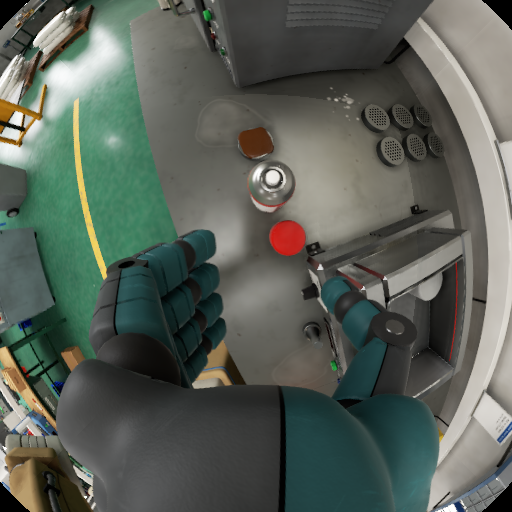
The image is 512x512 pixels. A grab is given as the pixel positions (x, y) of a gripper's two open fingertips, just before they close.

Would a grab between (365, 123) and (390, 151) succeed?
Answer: No

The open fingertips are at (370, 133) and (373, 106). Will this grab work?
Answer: Yes

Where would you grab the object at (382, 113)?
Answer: [[360, 106], [386, 133]]

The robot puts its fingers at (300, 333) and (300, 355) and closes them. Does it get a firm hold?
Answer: No

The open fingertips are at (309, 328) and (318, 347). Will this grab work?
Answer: Yes

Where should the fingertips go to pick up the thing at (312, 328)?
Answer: [[301, 343], [327, 328]]

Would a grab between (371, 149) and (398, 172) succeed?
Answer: No

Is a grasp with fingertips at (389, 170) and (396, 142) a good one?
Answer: Yes

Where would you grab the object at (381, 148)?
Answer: [[379, 136], [398, 169]]

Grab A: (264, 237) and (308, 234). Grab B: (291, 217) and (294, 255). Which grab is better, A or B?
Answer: A

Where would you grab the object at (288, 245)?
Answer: [[263, 242], [308, 231]]

